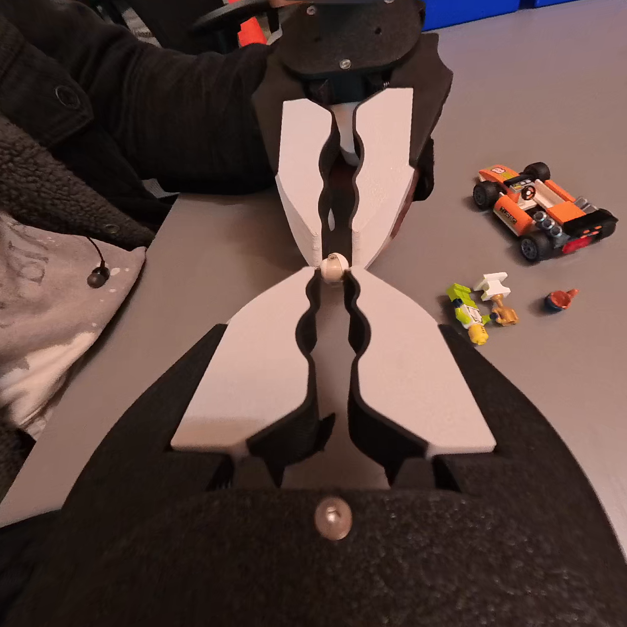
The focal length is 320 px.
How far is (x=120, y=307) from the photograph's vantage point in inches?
11.79

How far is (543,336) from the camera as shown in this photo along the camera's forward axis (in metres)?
0.19

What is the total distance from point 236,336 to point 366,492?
2.13 inches

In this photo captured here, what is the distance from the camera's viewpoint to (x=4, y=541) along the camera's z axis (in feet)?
0.63

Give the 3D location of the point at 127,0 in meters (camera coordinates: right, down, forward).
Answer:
(-0.441, -0.754, 0.750)

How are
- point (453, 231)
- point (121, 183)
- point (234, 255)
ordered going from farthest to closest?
point (121, 183), point (234, 255), point (453, 231)

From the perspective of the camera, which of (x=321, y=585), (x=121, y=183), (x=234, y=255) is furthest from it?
(x=121, y=183)

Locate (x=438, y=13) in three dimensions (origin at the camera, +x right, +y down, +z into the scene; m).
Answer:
(0.191, -0.459, 0.446)

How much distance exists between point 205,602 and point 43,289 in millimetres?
305

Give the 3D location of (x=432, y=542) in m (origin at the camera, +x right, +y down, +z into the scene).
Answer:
(0.018, 0.033, 0.048)

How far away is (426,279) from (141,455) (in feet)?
0.68

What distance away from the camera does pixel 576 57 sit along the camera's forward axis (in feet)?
1.09

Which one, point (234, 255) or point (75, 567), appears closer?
point (75, 567)

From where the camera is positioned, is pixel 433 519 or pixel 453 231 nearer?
pixel 433 519

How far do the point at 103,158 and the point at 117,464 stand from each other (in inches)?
13.34

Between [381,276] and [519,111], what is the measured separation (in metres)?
0.25

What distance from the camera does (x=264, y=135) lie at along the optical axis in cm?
16.0

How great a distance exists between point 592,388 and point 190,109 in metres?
0.38

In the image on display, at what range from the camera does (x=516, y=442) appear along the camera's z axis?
0.210 ft

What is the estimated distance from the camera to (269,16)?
3.255 feet

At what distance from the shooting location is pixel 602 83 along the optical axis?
298 millimetres

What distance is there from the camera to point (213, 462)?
0.06m
